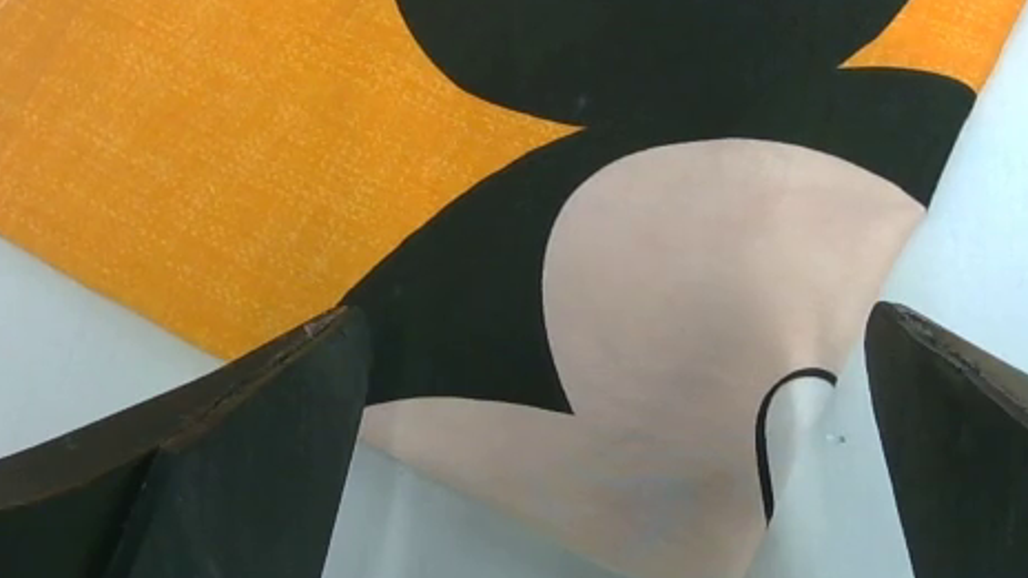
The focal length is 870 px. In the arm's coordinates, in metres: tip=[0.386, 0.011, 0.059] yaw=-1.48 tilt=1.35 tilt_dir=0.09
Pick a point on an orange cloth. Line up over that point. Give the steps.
Orange cloth: at (160, 74)
Going straight down, the gripper lands at: (613, 394)
Gap right in the picture ≈ -0.113 m
Gap up in the picture ≈ 0.079 m
Picture right, in the arm's axes = (cos(yaw), sin(yaw)) = (cos(-1.48), sin(-1.48)) = (0.091, -0.996)
Picture up, in the arm's axes = (-sin(yaw), cos(yaw)) = (0.996, 0.091)
Move = gap right × picture right + gap up × picture up = -0.113 × (0.091, -0.996) + 0.079 × (0.996, 0.091) = (0.068, 0.120) m
New position = tip + move = (0.386, 0.011) + (0.068, 0.120) = (0.454, 0.131) m
Distance to move = √(0.068² + 0.120²) = 0.138 m
Lined up to begin with (within 0.02 m)? 0.138 ≥ 0.02, so no
